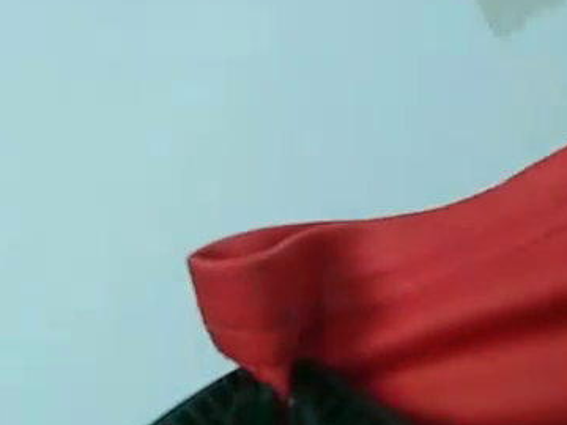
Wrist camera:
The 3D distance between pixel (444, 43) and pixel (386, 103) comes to 2.2 in.
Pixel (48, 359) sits 22.0 in from the camera.
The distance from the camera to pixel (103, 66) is 20.0 in.
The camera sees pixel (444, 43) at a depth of 19.8 in.
